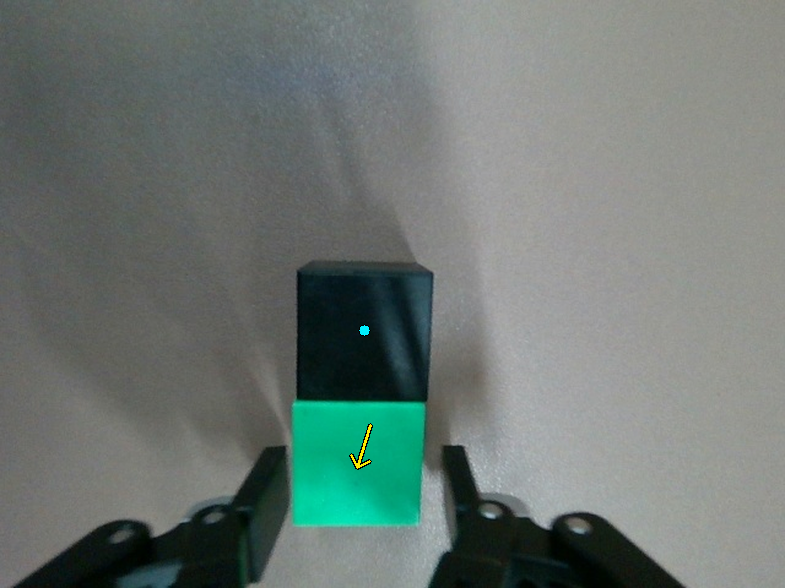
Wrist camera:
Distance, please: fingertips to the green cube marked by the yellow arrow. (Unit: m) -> Approximately 0.047 metres
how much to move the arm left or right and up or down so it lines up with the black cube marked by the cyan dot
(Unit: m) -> Right: 0.003 metres, then up: 0.056 metres
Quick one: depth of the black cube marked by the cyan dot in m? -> Approximately 0.117 metres
